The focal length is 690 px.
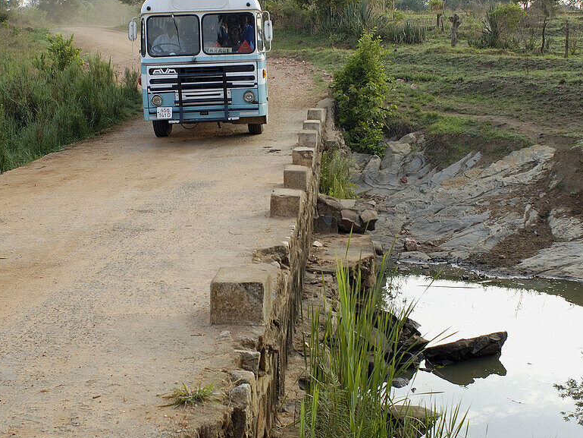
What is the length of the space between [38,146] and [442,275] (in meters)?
6.96

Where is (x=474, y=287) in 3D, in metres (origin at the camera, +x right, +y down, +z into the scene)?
(2.55, 0.95, 9.68)

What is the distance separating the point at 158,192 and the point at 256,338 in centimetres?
456

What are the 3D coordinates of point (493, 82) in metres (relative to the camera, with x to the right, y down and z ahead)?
(4.67, -3.17, 15.93)

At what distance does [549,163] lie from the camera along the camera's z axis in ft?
39.4

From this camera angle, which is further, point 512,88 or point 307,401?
point 512,88

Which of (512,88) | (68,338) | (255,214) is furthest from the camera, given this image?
(512,88)

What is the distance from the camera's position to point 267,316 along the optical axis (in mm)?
4106

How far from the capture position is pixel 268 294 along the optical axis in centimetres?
411

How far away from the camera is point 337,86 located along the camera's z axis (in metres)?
15.1

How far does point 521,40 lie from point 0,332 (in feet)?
65.7

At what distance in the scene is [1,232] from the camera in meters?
6.32

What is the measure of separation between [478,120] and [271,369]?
11020 mm

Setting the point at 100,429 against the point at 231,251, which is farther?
the point at 231,251

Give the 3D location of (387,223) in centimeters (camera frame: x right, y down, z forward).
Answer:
(165, 8, 1180)

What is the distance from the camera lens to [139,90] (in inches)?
661

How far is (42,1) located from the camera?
6850 centimetres

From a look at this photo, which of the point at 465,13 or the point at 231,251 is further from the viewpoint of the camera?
the point at 465,13

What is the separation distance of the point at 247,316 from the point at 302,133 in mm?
5702

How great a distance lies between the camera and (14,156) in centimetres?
1076

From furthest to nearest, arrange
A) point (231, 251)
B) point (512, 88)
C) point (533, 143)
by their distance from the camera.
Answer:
point (512, 88)
point (533, 143)
point (231, 251)

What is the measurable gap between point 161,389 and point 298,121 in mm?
10689

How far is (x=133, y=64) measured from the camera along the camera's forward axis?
71.8ft
